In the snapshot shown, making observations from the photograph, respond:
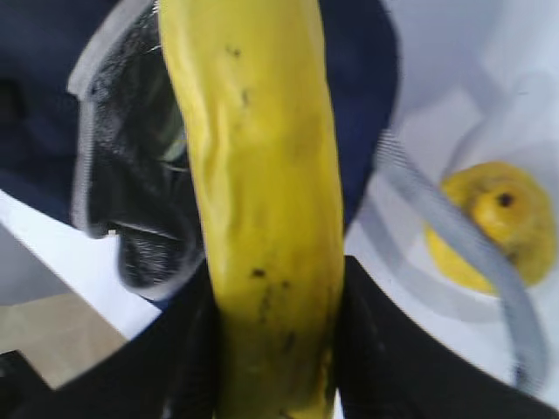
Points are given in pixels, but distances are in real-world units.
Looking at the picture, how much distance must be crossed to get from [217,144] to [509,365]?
0.272 m

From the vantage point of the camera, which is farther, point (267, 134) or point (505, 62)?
point (505, 62)

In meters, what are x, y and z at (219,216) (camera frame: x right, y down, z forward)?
(-0.012, 0.004, 0.083)

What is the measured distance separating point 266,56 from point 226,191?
2.6cm

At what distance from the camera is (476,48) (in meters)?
0.285

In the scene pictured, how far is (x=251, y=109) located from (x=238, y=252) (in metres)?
0.028

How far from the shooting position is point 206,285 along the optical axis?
3.84 inches

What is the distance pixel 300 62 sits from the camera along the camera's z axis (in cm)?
8.2

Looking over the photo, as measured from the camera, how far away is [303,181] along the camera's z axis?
84 mm

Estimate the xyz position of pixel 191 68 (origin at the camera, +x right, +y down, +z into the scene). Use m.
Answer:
(-0.017, -0.023, 0.080)

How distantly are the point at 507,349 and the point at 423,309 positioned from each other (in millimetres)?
54

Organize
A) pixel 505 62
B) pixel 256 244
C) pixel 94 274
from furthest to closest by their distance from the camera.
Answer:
1. pixel 94 274
2. pixel 505 62
3. pixel 256 244

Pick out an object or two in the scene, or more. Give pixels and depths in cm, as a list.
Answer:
- banana (262, 192): 8.2 cm

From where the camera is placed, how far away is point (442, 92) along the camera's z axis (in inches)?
11.58

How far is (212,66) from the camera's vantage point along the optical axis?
79 millimetres

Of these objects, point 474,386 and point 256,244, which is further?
point 256,244

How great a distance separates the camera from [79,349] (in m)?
1.632

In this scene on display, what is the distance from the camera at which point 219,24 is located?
0.078m
